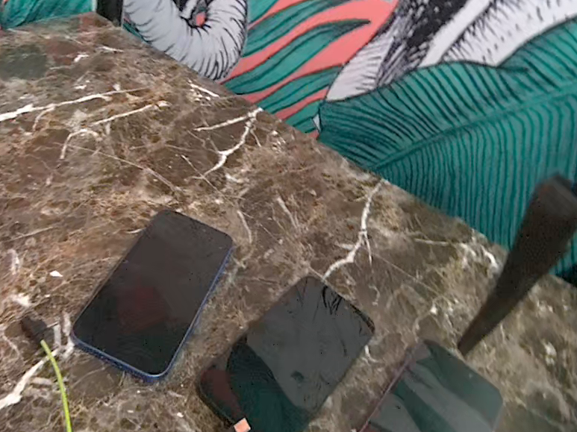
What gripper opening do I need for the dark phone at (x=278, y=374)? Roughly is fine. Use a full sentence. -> From the image, the width of the dark phone at (x=278, y=374) is estimated at 7 cm.
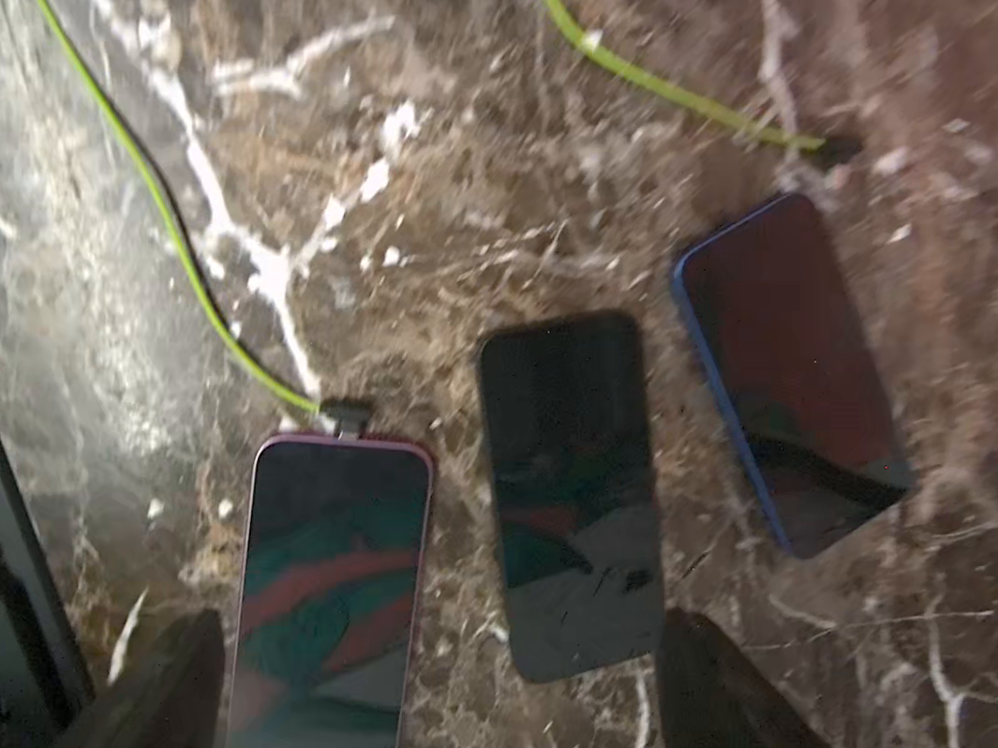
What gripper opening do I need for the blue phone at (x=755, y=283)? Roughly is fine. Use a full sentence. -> From the image, the width of the blue phone at (x=755, y=283) is estimated at 7 cm.
